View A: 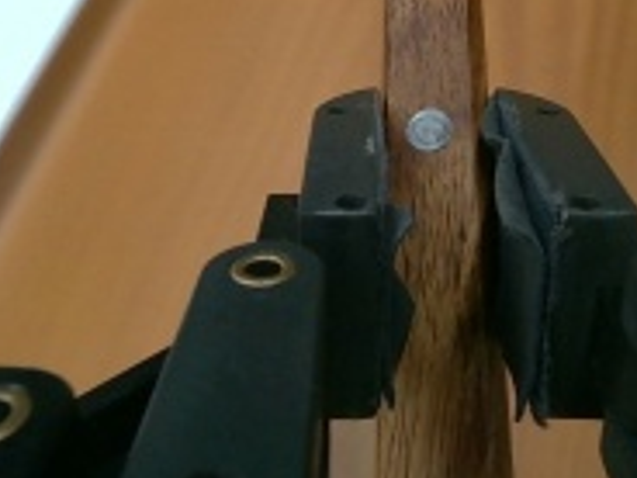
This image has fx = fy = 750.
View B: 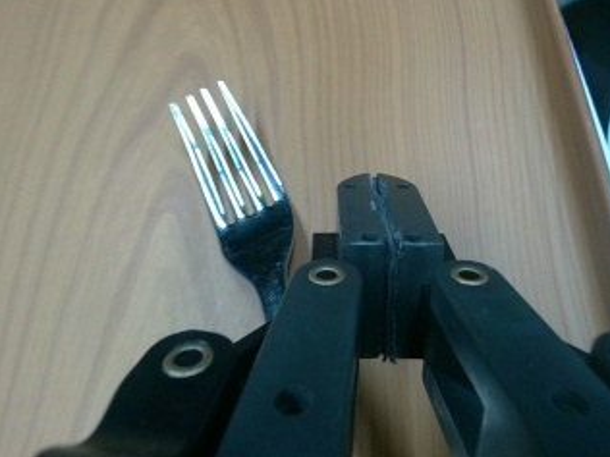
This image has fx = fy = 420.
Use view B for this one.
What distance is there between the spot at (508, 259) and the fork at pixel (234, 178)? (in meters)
approx. 0.087 meters

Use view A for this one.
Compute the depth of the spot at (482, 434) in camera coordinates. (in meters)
approx. 0.090 meters

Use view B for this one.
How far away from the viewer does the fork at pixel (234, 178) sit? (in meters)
approx. 0.138 meters

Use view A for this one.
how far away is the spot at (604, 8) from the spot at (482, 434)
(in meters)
approx. 0.142 meters

